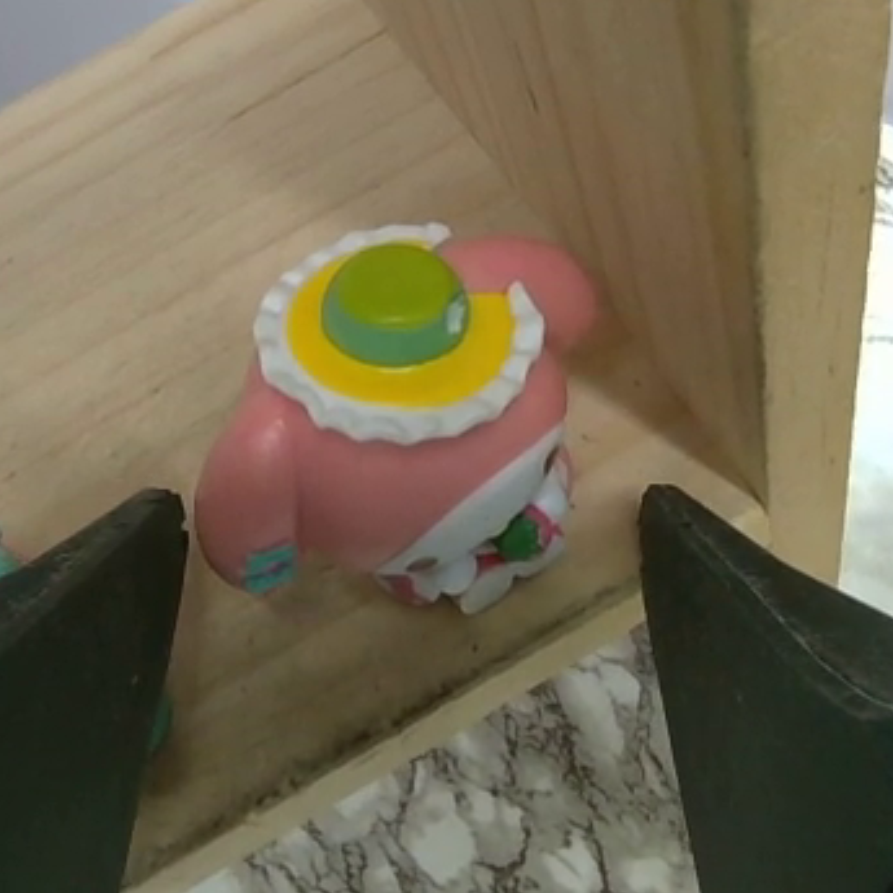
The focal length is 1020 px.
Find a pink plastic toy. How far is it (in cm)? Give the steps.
Position in the image: (386, 446)
Opposite edges: (244, 395), (562, 437)
Apparent span = √((562 - 244)² + (437 - 395)²) = 321 px
Real span ≈ 3.9 cm
Distance = focal length × real span / apparent span = 1020 × 3.9 / 321 = 12.4 cm
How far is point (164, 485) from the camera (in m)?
0.184
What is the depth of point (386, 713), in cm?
15.0
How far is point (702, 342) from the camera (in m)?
0.135
